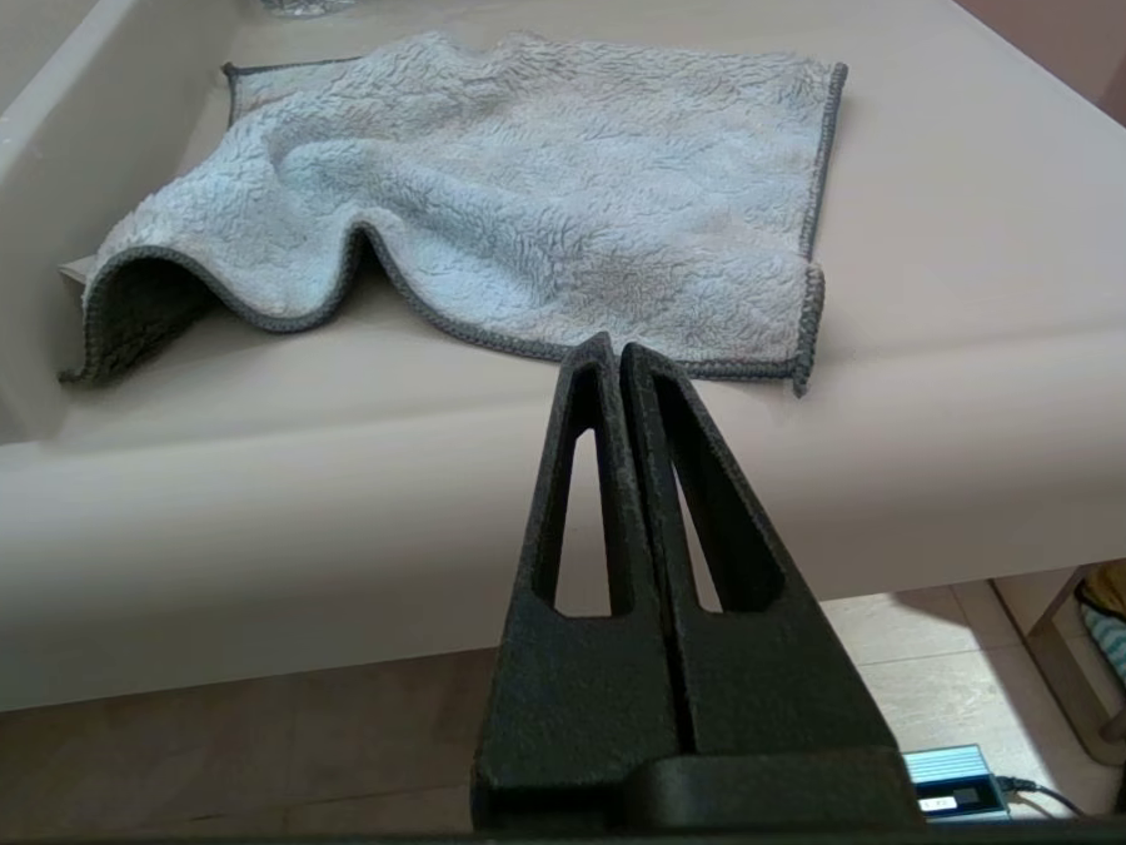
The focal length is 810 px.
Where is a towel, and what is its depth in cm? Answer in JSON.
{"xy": [466, 135], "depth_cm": 31.9}
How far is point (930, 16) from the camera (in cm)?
39.1
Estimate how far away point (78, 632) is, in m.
0.209
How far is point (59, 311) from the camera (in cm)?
23.4
